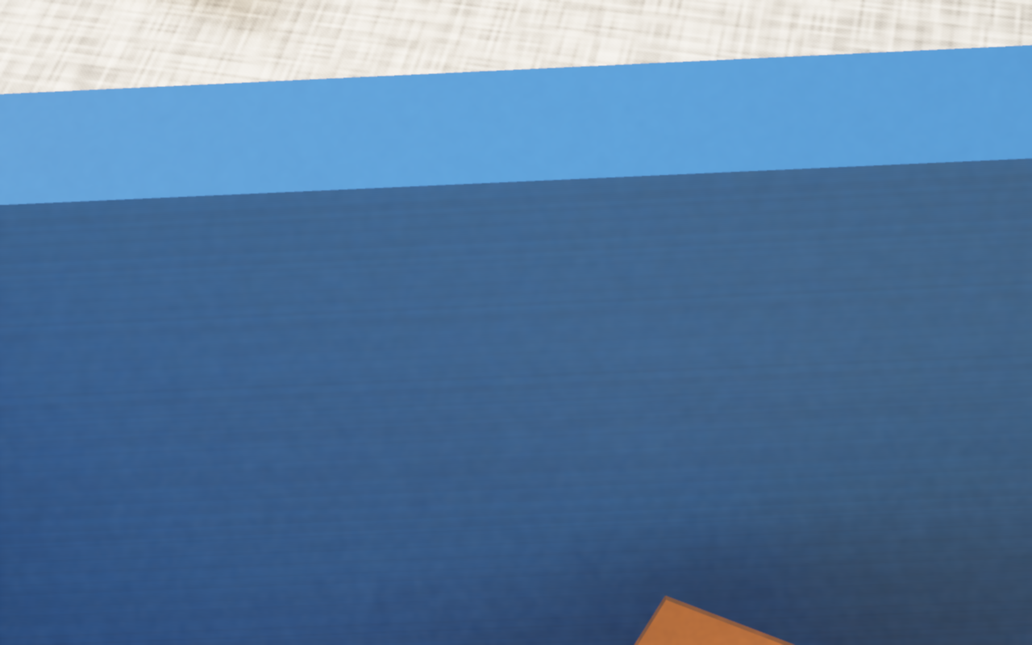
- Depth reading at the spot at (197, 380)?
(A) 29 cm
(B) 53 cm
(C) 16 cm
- (C)
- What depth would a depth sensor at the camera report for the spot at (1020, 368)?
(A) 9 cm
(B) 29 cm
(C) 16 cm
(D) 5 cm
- (C)
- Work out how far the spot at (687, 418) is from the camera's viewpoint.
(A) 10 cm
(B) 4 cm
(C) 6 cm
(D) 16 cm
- (D)
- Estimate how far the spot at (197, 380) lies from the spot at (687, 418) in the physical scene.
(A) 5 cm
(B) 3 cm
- (A)
